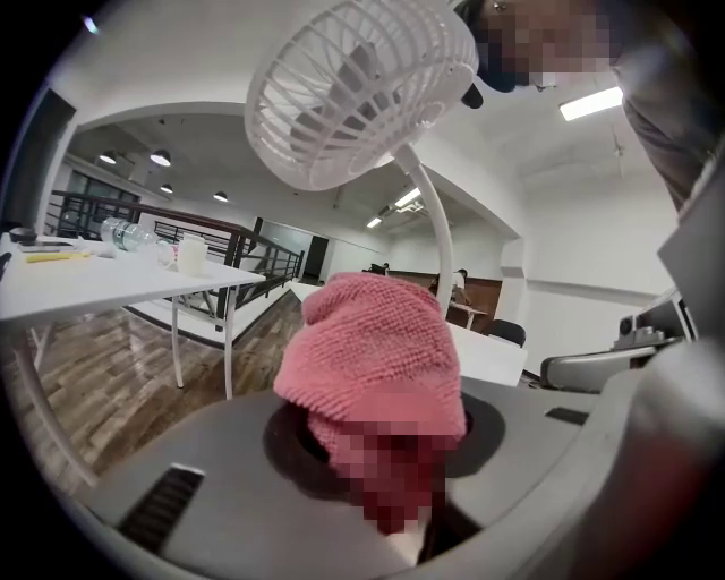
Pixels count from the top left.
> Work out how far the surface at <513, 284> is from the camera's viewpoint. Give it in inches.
91.2 inches
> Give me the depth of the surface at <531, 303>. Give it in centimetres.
206.9 centimetres
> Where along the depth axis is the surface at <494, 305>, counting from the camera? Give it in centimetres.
268.6 centimetres
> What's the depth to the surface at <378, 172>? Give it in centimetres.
366.8 centimetres
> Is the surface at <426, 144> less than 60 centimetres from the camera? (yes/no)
no
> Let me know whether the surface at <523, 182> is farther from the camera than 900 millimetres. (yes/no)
yes
